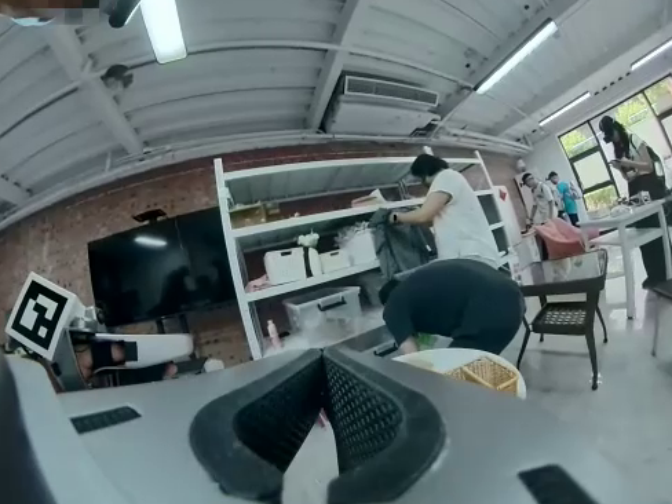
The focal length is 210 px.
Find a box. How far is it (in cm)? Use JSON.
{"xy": [285, 266], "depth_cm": 136.4}
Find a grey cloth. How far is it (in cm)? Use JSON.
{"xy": [401, 247], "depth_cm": 152.2}
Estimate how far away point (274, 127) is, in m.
2.351
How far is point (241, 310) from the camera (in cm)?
121.6
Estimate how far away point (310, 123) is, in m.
2.245
